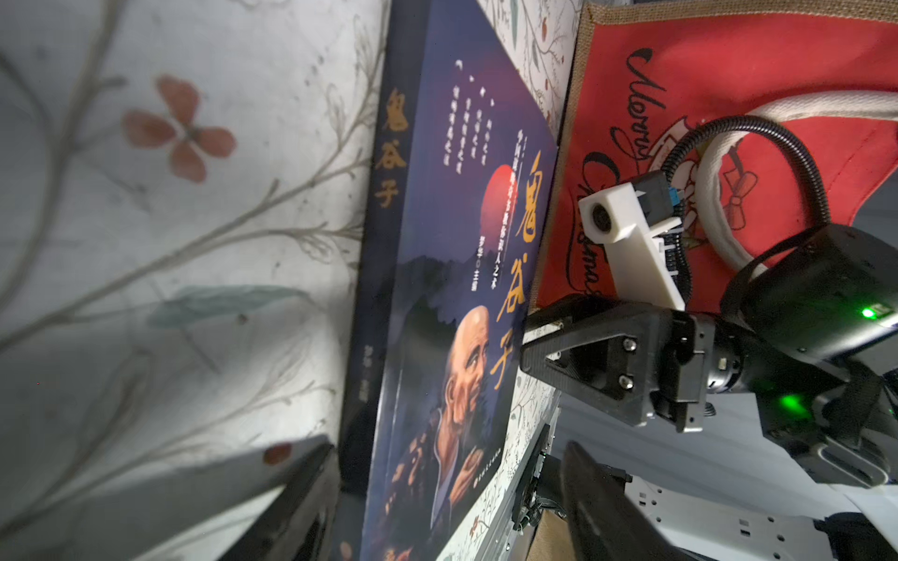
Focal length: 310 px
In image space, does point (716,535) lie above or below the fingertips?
below

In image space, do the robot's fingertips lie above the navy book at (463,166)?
no

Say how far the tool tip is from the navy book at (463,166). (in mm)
90

